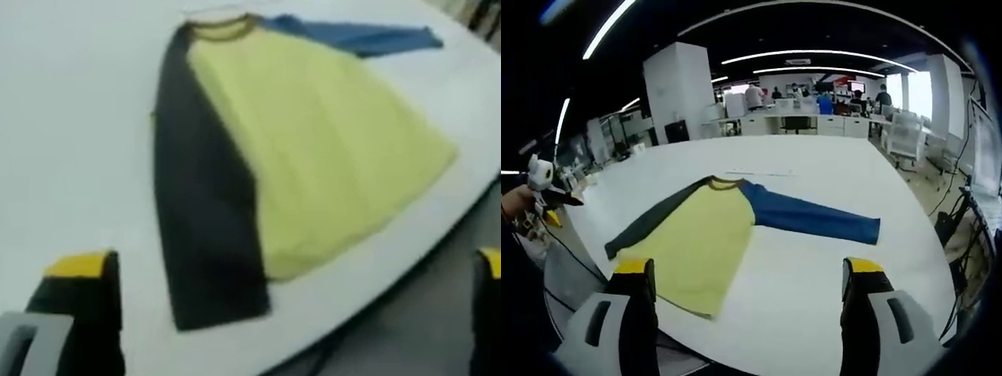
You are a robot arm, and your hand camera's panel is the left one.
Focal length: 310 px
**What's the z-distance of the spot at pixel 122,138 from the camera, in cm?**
The camera is 35.2 centimeters from the spot at pixel 122,138.

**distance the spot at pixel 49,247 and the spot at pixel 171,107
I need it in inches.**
Around 8.8 inches, point to point.

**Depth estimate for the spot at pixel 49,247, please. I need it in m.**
Somewhere near 0.269 meters.

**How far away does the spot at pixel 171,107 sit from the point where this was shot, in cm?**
Maybe 36.6 centimeters.

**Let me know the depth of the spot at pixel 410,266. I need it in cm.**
Depth: 28.5 centimeters.

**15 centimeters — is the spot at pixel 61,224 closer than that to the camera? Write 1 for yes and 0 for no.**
0

